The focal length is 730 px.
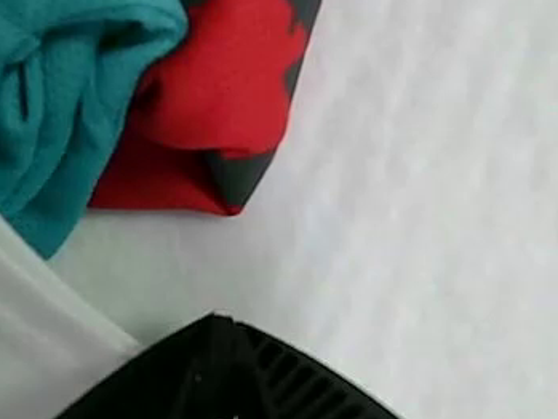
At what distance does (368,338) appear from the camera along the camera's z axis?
0.516 ft

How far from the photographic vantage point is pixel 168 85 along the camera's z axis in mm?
115

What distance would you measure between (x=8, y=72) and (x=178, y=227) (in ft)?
0.166

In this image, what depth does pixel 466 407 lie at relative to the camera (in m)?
0.165

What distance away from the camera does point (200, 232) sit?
14.8cm

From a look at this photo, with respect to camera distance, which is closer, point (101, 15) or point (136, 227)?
point (101, 15)

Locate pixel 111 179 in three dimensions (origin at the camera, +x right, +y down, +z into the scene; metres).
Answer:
(-0.032, -0.006, 0.136)

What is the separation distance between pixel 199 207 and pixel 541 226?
0.278 ft

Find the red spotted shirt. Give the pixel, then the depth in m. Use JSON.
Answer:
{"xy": [232, 7], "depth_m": 0.114}

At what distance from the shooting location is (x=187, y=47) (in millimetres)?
114

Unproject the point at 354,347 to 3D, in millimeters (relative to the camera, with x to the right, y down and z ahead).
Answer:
(16, 30, 156)

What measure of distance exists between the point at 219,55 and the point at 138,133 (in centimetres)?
2.4

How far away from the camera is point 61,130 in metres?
0.116

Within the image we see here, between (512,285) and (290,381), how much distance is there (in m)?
0.081

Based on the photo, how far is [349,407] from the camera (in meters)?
0.103

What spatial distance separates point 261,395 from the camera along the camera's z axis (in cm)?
10.6
